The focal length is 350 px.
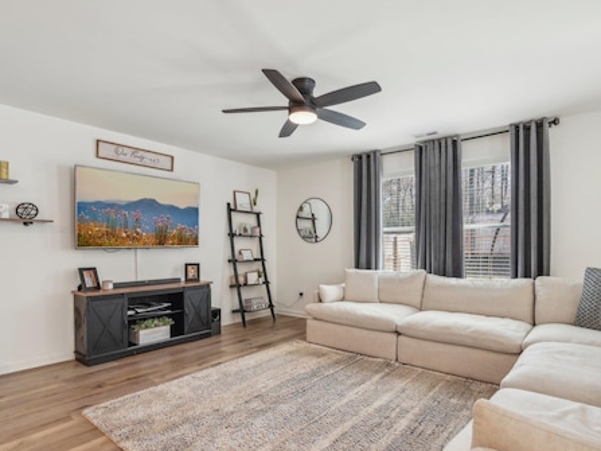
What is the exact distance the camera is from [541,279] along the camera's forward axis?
3355 millimetres

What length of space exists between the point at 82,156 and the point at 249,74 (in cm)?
231

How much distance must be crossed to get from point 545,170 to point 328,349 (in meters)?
2.97

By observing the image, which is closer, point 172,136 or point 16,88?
point 16,88

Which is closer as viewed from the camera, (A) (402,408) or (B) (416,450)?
(B) (416,450)

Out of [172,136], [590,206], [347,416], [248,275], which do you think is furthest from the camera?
[248,275]

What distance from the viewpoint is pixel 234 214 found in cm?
541

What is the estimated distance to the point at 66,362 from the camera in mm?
3424

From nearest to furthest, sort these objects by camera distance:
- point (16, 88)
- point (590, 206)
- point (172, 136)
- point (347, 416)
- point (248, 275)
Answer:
point (347, 416), point (16, 88), point (590, 206), point (172, 136), point (248, 275)

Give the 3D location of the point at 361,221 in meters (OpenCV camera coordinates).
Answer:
(0.85, -0.04, 4.89)

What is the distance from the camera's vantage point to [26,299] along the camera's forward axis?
3285 mm

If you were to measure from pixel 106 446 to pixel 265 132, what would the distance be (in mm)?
3194

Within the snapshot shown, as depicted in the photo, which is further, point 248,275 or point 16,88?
point 248,275

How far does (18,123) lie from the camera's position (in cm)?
333

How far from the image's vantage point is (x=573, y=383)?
1.82 meters

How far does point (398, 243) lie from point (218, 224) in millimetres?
2627

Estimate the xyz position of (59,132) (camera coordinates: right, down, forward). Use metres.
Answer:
(-2.50, -0.96, 3.60)

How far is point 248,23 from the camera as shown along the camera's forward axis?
2.07 m

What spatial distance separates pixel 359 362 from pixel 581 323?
6.29 ft

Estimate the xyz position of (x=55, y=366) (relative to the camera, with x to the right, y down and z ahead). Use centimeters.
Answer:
(-240, 139, 330)

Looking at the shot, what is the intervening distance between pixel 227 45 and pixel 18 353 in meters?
3.37

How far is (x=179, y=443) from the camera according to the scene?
202 cm

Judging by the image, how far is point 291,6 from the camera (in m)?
1.93
